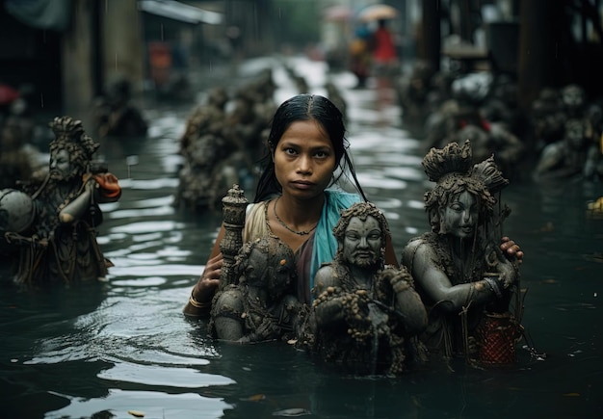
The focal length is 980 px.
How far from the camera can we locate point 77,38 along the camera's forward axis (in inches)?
931

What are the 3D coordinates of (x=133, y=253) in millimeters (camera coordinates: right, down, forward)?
(-1528, 403, 8914)

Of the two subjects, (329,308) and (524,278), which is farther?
(524,278)

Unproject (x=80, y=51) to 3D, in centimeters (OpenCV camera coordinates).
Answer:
(-537, -384, 2381)

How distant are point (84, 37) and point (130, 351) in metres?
19.0

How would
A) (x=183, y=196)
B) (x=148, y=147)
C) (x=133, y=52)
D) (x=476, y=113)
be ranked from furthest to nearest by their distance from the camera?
(x=133, y=52) > (x=148, y=147) > (x=476, y=113) > (x=183, y=196)

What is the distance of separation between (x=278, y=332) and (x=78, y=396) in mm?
1247

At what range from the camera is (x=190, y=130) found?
11.3 meters

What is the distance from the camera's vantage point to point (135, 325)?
6.60 meters

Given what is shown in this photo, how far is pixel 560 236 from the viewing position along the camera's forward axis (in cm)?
935

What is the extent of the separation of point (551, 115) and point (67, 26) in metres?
12.5

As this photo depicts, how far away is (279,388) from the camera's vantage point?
17.3 feet

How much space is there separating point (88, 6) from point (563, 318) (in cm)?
1873

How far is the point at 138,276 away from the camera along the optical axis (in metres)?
8.04

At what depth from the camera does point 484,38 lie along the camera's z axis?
800 inches

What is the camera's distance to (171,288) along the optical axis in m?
7.68

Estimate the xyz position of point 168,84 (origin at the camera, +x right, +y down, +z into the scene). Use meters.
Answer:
(-4.01, -3.77, 29.48)

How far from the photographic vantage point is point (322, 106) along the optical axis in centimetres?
568

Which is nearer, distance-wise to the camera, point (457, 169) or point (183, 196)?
point (457, 169)

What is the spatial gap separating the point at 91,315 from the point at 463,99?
10.1 meters

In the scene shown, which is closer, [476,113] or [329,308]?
[329,308]

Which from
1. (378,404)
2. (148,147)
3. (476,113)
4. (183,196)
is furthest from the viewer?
(148,147)

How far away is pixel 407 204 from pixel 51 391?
21.4 feet
